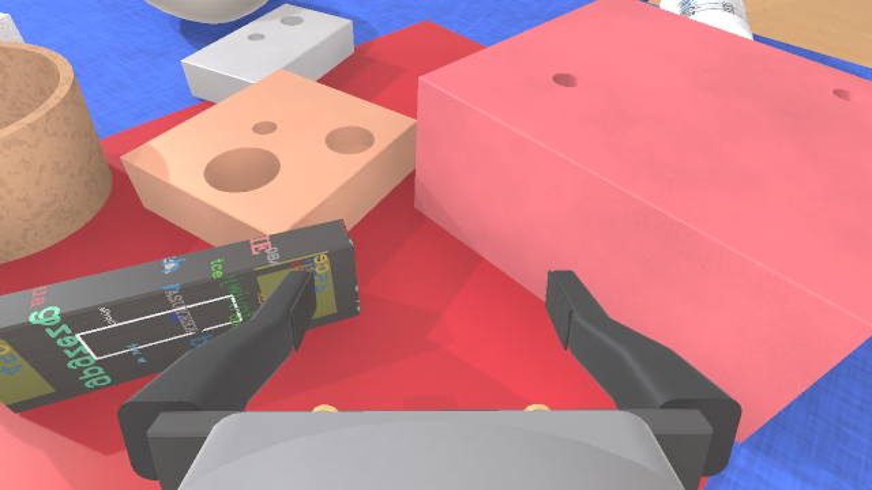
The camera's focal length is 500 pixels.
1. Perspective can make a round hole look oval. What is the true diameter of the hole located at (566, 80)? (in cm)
1.1 centimetres
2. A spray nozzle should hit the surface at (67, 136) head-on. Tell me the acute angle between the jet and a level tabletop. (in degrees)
5°
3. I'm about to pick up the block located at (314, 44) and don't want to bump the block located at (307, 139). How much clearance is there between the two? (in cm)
0.7 centimetres
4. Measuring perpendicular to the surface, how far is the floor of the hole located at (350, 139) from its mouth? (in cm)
0.9 centimetres
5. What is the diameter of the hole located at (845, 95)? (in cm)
0.9 centimetres
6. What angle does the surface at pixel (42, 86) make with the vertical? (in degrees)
5°
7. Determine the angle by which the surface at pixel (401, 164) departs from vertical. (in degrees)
0°
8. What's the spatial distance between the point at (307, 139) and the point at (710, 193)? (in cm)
15.7 centimetres
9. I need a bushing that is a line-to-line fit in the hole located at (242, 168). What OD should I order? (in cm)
3.0 centimetres
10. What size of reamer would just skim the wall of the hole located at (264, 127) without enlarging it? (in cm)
1.1 centimetres
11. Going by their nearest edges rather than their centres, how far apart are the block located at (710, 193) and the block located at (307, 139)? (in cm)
1.5 centimetres
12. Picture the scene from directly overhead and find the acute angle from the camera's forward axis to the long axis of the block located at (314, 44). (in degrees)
21°
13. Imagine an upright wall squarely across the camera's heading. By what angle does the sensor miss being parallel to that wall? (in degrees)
46°
